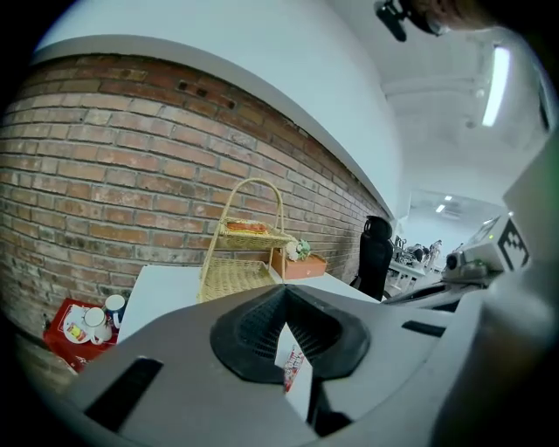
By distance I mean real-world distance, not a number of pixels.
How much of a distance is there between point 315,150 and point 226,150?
1.605ft

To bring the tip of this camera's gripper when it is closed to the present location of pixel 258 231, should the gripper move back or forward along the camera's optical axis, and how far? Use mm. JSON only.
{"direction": "forward", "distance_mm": 146}

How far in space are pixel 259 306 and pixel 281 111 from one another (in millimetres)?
639

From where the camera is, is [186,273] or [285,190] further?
[285,190]

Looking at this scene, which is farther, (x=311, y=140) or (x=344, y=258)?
(x=344, y=258)

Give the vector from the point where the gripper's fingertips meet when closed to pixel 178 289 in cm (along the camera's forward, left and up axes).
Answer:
(18.6, 30.3, -14.1)

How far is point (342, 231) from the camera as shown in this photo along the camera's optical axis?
1.061 meters

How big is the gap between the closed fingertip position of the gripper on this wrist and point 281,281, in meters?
0.443

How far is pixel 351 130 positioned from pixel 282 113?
0.447 m

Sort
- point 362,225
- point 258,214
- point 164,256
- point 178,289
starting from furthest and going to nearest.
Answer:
point 362,225 > point 258,214 > point 164,256 > point 178,289

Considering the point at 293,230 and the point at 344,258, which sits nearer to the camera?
the point at 293,230

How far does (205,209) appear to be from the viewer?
0.426 metres

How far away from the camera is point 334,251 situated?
104.6 cm

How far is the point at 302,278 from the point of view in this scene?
1.852 ft

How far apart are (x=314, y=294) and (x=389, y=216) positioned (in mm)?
2931

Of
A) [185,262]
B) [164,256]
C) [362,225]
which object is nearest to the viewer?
[164,256]

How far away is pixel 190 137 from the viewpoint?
1.115 feet

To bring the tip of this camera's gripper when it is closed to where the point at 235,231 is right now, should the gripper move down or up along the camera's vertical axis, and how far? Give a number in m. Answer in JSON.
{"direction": "up", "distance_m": 0.035}

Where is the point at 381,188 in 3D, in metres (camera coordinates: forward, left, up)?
(1.141, -1.015, 0.343)

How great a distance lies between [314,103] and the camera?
435 mm

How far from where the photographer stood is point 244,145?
0.457 m

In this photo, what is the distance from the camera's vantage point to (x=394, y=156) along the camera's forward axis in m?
1.367

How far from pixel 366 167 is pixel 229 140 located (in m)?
0.911

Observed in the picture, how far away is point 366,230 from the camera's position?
98.1 centimetres

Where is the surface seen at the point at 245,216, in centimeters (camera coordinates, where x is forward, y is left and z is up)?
(52.5, 14.6, 1.9)

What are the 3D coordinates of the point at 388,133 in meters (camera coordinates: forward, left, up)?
(1.119, -1.247, 1.041)

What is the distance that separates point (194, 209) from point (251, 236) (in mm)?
300
